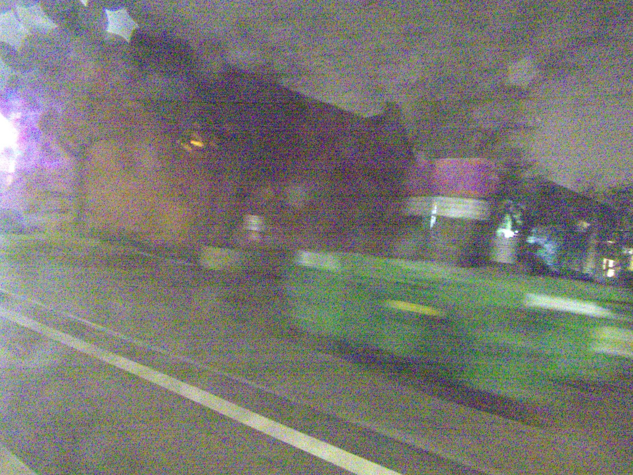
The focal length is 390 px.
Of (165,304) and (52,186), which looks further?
(52,186)

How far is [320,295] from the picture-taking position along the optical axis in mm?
5461

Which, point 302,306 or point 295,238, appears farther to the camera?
point 295,238

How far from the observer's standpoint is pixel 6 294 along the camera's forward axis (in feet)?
24.2

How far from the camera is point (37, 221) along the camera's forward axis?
70.7 feet

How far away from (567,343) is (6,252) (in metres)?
13.4

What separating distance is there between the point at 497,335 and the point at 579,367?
183cm

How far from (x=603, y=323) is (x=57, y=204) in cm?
2520

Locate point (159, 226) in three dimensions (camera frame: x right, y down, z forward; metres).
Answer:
(-9.19, -0.62, 22.62)

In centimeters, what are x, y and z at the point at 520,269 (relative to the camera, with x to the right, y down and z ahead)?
(1025, 157, 1985)

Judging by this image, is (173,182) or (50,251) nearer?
(50,251)

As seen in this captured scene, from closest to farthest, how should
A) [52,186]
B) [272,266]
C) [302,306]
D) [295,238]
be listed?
[302,306], [52,186], [272,266], [295,238]

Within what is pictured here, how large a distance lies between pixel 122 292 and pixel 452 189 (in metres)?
7.40

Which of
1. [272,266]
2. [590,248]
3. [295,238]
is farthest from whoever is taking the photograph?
[590,248]

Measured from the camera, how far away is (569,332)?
4761mm

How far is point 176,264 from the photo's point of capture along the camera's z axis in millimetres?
17333

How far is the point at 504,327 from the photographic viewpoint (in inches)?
156

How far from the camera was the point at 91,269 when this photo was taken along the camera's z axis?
11952mm

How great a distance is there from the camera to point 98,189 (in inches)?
911

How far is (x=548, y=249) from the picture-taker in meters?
51.3

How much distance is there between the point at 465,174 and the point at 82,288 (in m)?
8.57

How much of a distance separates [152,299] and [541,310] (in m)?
7.38

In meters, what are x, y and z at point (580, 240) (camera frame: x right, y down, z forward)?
(43.12, 0.46, 64.78)
